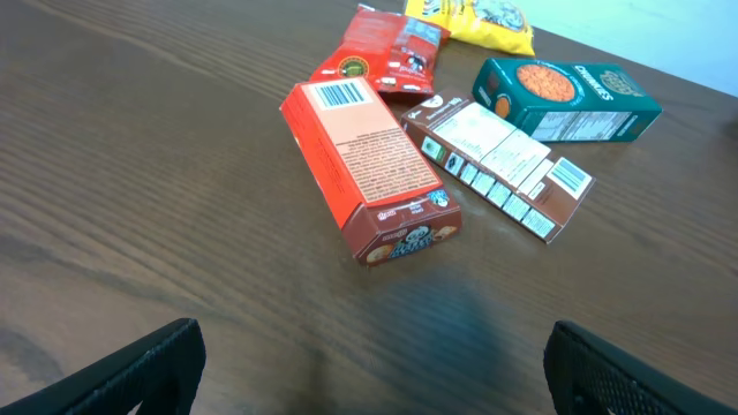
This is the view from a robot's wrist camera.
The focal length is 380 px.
Seen from the camera, the spot at (285, 374) lies at a depth of 19.4 centimetres.
Given the spot at (27, 301) and the spot at (645, 344), the farther one from the lens is the spot at (645, 344).
distance from the spot at (285, 374) to the spot at (27, 301) is roughly 14.0 centimetres
